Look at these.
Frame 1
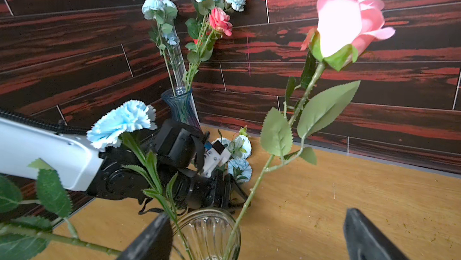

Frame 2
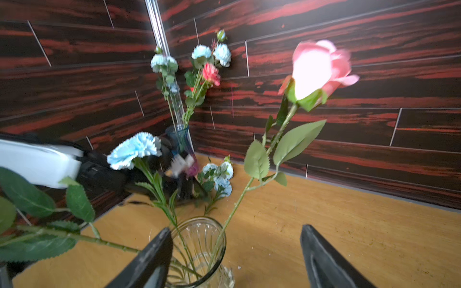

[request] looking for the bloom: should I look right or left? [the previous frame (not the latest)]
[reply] left
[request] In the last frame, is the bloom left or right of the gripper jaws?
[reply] right
